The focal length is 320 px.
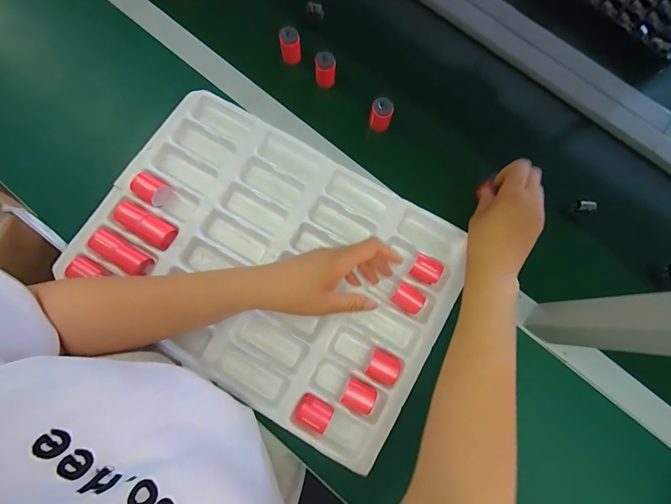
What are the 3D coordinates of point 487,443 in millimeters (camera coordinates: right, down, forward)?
(132, 166, 277)

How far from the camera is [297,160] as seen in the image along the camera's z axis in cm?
44.0

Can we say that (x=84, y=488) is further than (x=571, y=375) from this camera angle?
No

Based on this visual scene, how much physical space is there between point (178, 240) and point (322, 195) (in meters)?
0.193

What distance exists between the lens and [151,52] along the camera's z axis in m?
0.513

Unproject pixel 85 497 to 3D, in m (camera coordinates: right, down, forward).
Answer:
(-0.135, 0.132, 0.172)

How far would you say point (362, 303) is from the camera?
1.104 ft

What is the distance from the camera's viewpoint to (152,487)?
189mm

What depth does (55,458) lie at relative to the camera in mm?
174

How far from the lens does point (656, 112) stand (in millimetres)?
490

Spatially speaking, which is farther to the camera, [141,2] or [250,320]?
[141,2]

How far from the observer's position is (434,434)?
303mm

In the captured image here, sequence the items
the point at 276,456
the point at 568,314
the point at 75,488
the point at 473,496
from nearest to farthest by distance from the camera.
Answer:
the point at 75,488
the point at 473,496
the point at 568,314
the point at 276,456

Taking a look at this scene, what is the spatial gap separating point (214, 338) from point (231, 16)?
51.1cm

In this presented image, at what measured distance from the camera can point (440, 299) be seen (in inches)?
16.03

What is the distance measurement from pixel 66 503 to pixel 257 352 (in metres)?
0.231

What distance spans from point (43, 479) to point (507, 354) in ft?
1.167

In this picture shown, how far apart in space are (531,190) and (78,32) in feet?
2.397

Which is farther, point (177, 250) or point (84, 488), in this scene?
point (177, 250)

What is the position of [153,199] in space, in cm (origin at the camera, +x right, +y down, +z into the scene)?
(-23.8, -6.9, 41.8)

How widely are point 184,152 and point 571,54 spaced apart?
0.610 metres

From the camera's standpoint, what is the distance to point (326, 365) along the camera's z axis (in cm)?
40.2

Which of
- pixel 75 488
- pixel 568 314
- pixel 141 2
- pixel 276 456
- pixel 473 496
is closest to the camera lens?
pixel 75 488
